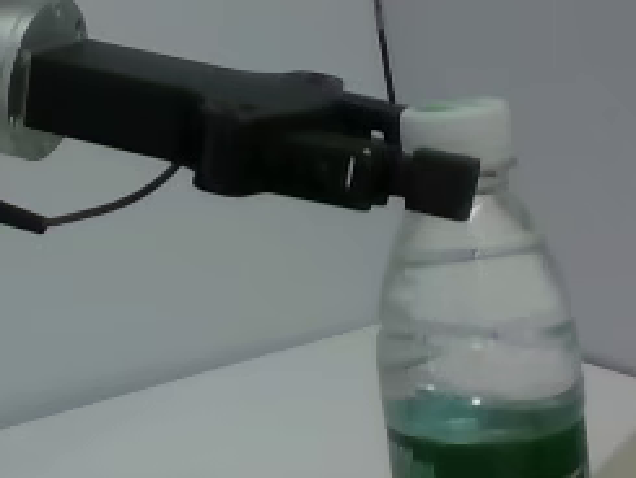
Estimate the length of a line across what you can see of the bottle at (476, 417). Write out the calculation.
True size ≈ 6.1 cm
Edges: (388, 427), (581, 406)
Size in pixels = √((581 - 388)² + (427 - 406)²) = 194 px
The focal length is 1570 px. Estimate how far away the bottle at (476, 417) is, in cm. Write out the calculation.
Depth = focal length · true size / size in pixels = 1570 · 6.1 / 194 = 49.4 cm
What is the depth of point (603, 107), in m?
0.80
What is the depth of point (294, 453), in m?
0.81
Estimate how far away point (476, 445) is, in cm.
49.3
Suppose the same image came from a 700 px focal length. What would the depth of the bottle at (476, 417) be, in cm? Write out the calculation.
Depth = focal length · true size / size in pixels = 700 · 6.1 / 194 = 22.0 cm
